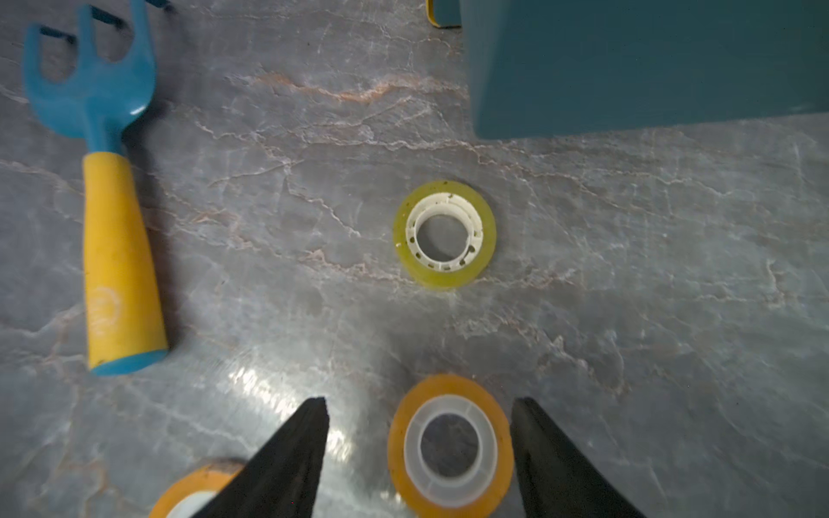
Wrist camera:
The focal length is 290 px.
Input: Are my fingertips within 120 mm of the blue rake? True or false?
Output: false
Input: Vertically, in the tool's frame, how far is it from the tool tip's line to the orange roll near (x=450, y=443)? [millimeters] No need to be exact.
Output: 41 mm down
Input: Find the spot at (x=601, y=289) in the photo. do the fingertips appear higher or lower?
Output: lower
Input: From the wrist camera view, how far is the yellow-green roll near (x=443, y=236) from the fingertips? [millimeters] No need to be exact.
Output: 81 mm
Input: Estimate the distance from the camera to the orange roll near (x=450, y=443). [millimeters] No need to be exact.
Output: 130 mm
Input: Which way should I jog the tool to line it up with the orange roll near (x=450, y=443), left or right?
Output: right
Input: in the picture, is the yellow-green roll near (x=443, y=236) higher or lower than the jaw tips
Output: higher
